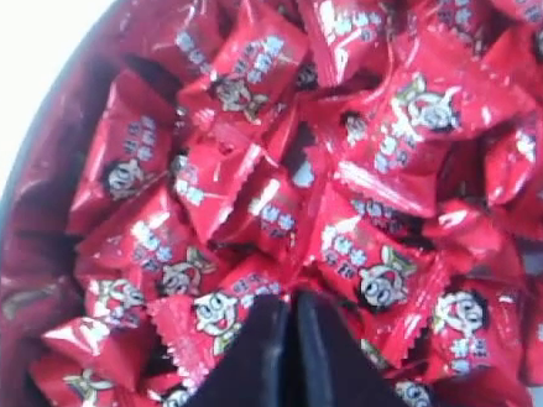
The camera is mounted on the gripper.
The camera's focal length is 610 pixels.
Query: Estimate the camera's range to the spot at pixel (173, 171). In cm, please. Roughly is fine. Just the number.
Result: 18
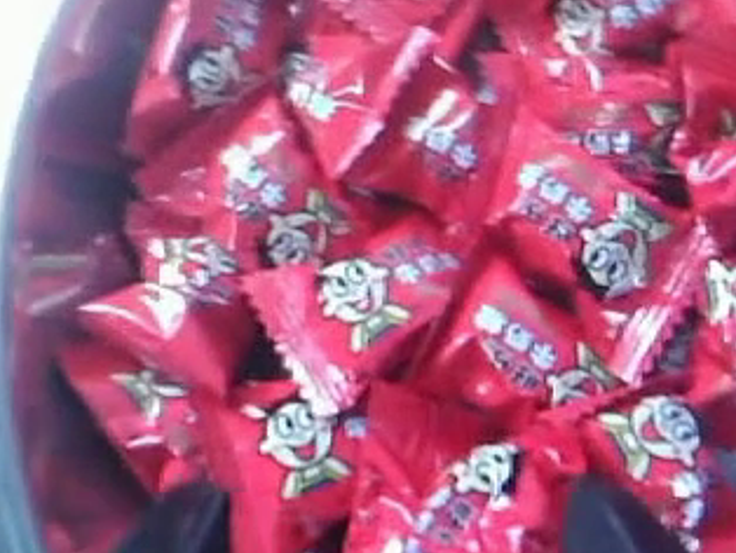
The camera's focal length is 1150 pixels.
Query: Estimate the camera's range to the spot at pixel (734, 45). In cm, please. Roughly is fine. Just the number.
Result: 19
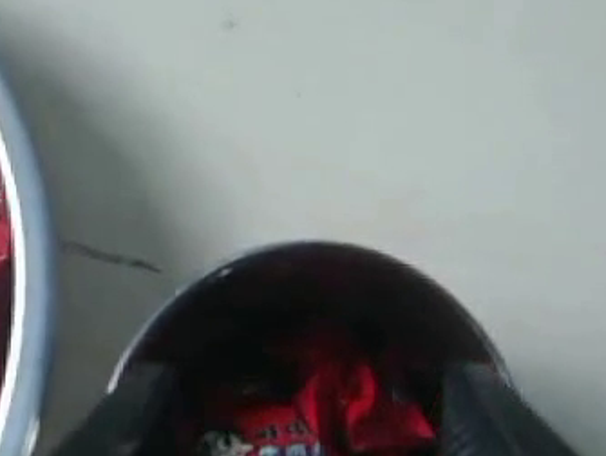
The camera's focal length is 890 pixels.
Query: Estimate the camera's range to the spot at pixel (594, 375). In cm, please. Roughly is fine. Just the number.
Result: 22
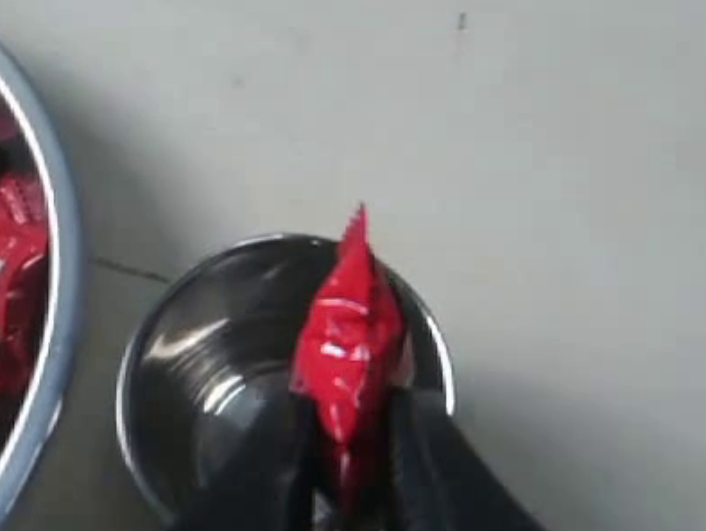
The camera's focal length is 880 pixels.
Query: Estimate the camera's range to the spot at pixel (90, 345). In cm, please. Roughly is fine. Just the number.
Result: 25
